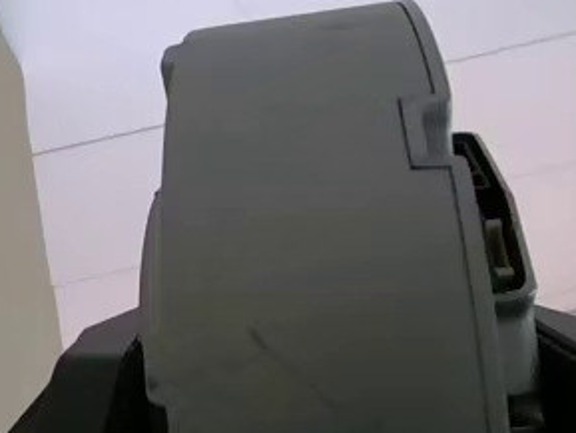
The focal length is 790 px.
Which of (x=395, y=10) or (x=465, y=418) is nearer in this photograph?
(x=465, y=418)

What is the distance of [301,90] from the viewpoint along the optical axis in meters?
0.090

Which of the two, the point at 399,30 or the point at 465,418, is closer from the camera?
the point at 465,418

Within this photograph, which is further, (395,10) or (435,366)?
(395,10)

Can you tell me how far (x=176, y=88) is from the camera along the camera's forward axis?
91 millimetres

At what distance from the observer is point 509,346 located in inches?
3.12

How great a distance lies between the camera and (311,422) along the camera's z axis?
0.071m

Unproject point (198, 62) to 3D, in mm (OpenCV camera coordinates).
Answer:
(-11, -18, 94)

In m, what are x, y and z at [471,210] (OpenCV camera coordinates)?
(0.018, 0.000, 0.079)

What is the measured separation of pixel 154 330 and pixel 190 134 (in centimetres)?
2.3

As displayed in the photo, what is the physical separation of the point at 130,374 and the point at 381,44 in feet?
0.157

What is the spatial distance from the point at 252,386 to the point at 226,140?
0.028 metres

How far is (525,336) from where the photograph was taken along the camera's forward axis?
3.16 inches

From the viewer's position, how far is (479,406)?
7.1cm

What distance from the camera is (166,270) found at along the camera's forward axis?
7.6 centimetres

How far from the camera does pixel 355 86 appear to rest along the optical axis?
9.1 centimetres

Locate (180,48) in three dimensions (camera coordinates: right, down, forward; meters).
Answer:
(-0.013, -0.020, 0.097)

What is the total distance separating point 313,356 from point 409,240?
1.5 cm

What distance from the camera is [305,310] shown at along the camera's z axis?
74mm

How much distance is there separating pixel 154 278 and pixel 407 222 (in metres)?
0.026

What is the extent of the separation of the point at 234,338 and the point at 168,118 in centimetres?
2.8
